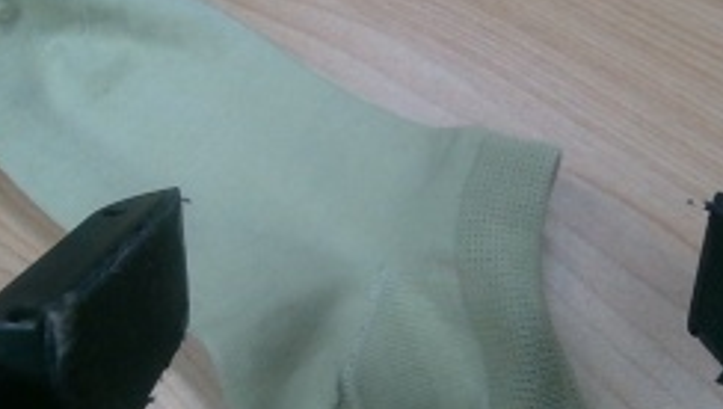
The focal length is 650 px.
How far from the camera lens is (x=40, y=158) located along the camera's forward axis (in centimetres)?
17.5

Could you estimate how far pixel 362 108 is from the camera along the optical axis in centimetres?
17.4

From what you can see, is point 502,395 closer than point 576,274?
Yes

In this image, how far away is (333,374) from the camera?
138 mm

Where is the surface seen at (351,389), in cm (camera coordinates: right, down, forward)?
(-0.2, 3.9, 13.5)

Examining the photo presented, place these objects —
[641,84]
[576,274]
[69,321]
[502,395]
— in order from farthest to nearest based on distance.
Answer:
[641,84] → [576,274] → [502,395] → [69,321]

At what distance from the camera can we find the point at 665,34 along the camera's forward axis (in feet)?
0.605

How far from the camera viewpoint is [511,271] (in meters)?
0.137

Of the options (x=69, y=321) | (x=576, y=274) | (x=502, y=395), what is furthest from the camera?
(x=576, y=274)

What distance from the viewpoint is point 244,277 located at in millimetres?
144

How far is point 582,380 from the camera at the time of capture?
142 millimetres

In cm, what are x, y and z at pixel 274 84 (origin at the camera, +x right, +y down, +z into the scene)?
(-2.4, -3.4, 18.2)

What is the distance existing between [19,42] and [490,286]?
15.4 cm

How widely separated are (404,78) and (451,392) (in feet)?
0.304

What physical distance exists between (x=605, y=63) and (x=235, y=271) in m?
0.118

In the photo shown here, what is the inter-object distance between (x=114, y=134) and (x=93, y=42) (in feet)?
0.109

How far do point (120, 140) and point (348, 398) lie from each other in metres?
0.097

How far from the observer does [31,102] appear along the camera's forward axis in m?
0.184

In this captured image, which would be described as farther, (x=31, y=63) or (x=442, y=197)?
(x=31, y=63)

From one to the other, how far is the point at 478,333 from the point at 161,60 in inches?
4.74

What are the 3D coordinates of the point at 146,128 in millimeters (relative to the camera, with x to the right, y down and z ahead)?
(-60, -21, 181)

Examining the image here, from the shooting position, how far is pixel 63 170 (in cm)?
17.4

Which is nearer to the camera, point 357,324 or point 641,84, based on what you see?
point 357,324
